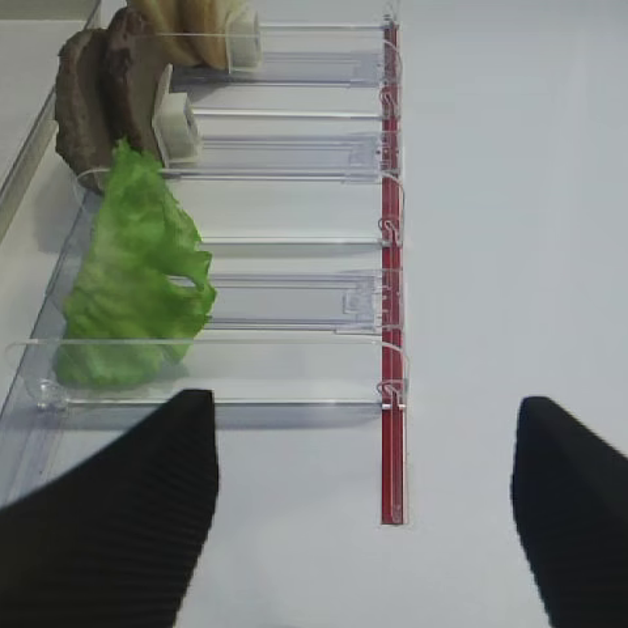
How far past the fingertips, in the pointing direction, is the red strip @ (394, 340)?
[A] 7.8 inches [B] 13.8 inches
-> A
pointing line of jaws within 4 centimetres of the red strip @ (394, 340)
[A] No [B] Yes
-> A
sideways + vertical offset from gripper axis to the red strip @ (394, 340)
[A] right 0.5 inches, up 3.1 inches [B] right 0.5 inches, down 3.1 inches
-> B
